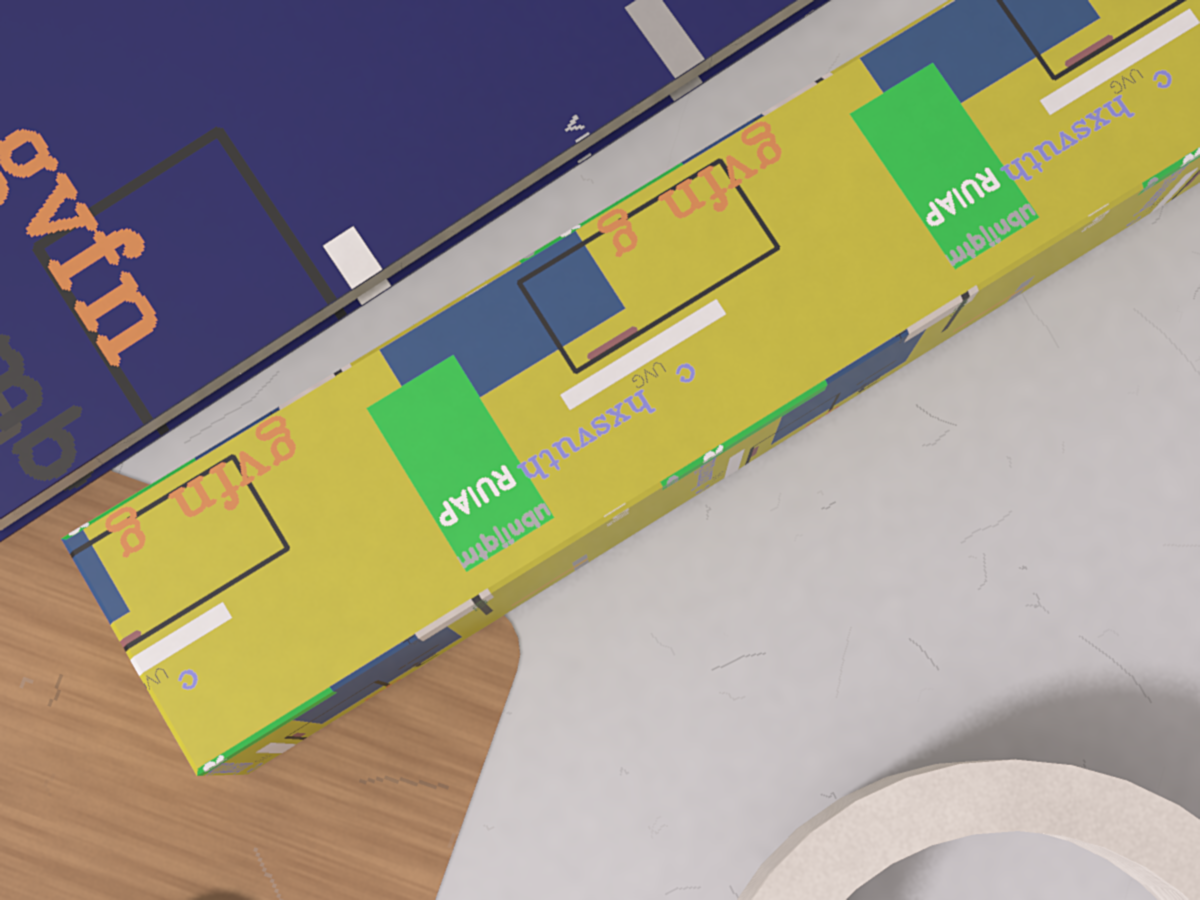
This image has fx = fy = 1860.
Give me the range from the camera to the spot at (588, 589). Roughly 31.2 cm.
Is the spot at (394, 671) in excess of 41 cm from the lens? No
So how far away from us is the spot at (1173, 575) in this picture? Maybe 31.0 cm.
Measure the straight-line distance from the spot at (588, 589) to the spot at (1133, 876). Best guess: 10.0 cm.
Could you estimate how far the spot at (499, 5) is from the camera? 31.7 cm or so.
